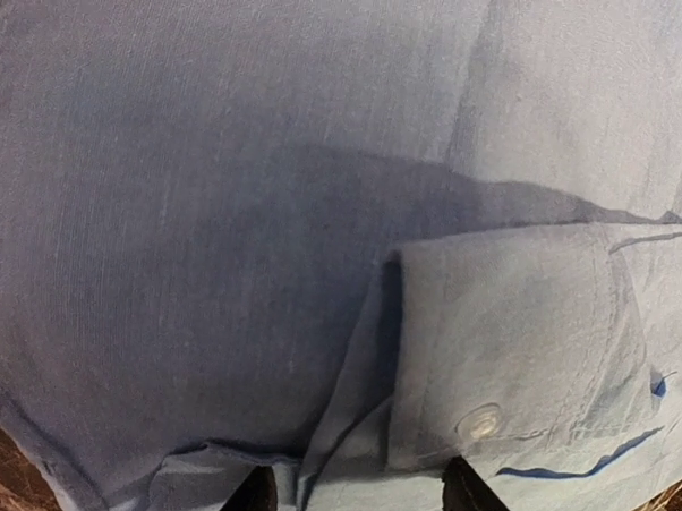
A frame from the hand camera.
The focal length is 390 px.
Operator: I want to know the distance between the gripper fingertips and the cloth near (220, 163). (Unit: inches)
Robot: 3.3
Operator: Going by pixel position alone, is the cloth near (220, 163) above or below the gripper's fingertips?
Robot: above
